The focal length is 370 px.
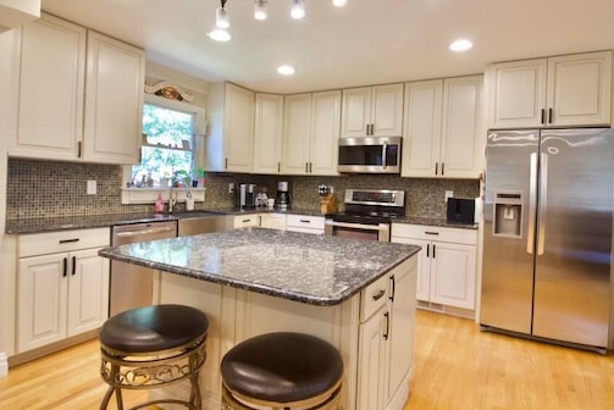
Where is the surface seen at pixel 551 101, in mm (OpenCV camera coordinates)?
(2016, -853, 2986)

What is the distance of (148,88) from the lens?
11.6 feet

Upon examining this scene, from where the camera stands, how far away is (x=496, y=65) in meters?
3.20

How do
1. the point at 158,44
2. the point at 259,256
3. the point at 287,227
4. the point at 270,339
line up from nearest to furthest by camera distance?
the point at 270,339, the point at 259,256, the point at 158,44, the point at 287,227

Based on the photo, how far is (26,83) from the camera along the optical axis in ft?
8.07

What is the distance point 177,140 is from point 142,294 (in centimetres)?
170

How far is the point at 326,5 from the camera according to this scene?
89.7 inches

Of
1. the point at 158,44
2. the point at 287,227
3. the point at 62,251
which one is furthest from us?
the point at 287,227

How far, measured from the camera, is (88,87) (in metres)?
2.81

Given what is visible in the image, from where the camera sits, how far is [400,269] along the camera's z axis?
187 centimetres

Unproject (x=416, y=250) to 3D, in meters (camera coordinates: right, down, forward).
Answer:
(0.61, 0.25, 2.03)

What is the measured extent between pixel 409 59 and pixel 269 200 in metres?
2.56

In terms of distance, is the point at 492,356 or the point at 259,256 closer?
the point at 259,256

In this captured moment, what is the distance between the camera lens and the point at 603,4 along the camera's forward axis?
214 centimetres

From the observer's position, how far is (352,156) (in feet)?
13.7

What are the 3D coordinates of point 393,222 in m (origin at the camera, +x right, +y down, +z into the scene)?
(0.87, 0.18, 3.68)

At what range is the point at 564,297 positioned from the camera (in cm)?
282

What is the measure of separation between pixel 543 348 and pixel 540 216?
1.04 meters

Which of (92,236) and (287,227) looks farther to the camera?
(287,227)

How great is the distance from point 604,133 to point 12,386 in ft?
13.8

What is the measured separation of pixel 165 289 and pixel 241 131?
279cm

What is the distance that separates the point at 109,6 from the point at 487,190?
10.3 ft

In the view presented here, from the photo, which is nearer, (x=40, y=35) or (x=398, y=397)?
(x=398, y=397)
